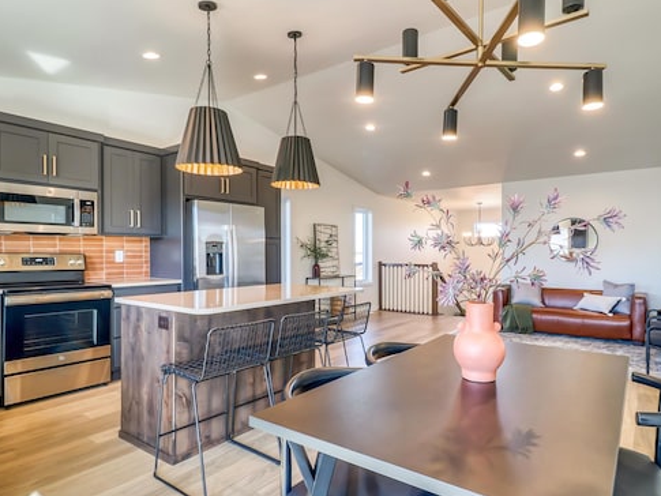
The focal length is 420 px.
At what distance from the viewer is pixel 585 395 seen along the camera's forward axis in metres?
1.34

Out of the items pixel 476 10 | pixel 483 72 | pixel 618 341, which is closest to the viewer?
pixel 476 10

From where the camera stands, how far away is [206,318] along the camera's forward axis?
279 cm

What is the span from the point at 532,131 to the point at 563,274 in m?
2.69

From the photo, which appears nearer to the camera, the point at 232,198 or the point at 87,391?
the point at 87,391

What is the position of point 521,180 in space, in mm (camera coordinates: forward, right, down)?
(7065, 3292, -1154)

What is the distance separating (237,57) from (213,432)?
128 inches

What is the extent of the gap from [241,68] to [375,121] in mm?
2022

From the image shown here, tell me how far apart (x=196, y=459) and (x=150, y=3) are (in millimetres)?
2991

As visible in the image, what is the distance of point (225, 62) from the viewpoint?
13.8 ft

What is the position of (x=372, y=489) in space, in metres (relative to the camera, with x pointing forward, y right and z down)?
(1.29, 0.14, 0.76)

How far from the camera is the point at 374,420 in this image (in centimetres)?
117

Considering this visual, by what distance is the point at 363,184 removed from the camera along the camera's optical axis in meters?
8.31

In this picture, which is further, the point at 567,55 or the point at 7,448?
the point at 567,55

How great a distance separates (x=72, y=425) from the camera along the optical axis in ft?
10.2

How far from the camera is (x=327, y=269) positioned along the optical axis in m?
7.39

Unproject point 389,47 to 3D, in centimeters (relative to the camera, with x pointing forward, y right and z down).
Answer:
(411, 58, -193)

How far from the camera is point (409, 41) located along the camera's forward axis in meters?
2.26

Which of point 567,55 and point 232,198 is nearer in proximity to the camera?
point 567,55

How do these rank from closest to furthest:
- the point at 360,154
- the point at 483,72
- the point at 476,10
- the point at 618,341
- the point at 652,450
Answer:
the point at 652,450, the point at 476,10, the point at 483,72, the point at 618,341, the point at 360,154

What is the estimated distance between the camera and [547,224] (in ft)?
23.9

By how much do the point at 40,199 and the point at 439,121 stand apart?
440cm

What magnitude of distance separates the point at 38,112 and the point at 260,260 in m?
2.58
